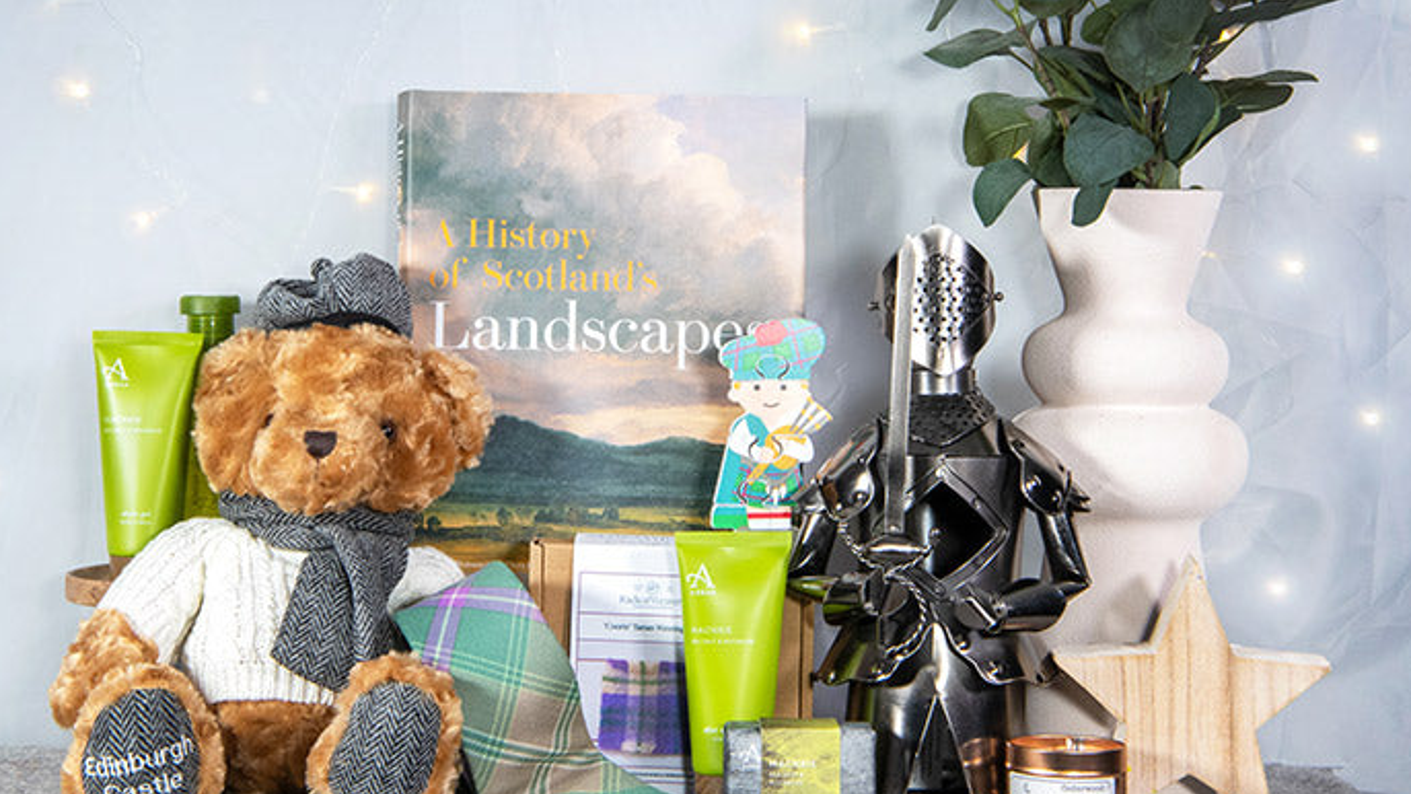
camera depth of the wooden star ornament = 1009 millimetres.
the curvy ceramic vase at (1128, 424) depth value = 1049 millimetres.
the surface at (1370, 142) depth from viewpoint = 1152 millimetres.
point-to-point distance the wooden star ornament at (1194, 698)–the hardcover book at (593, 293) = 407 millimetres.
